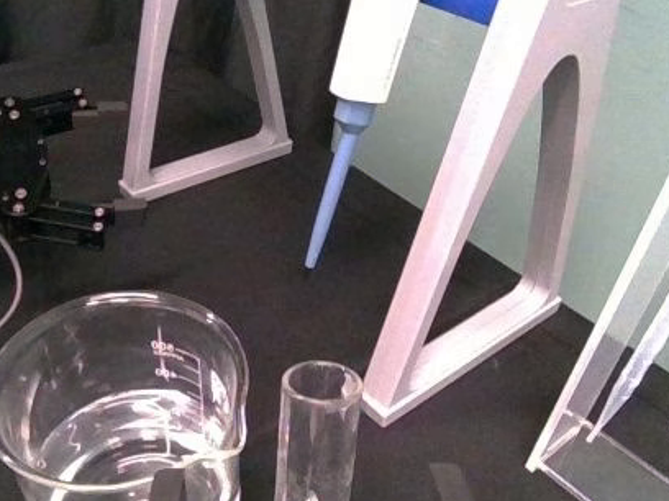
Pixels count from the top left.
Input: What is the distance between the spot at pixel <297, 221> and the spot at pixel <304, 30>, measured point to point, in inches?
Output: 20.9 in.
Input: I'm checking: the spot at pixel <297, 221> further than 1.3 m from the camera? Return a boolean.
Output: False
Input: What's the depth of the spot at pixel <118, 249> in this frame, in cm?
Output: 48.3 cm.
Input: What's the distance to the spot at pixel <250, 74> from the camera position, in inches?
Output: 38.9 in.
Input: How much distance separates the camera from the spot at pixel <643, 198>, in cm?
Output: 73.7 cm.
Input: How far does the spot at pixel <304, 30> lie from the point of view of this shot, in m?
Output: 0.974 m.
